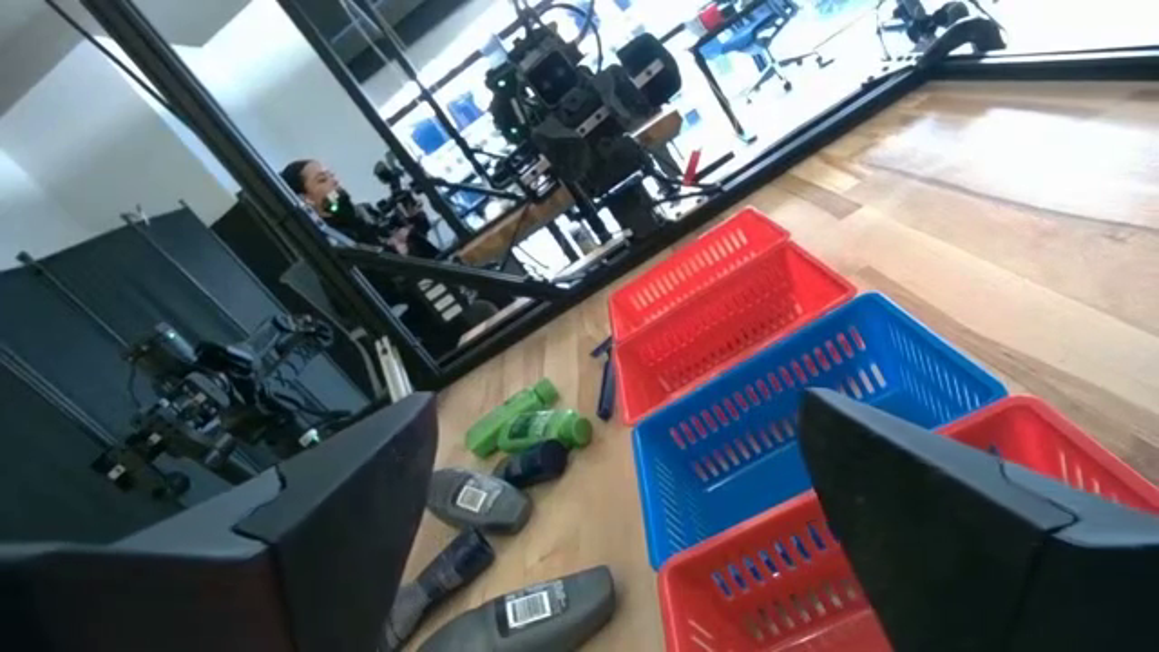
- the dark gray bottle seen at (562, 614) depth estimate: 305 mm
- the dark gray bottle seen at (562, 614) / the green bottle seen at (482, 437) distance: 263 mm
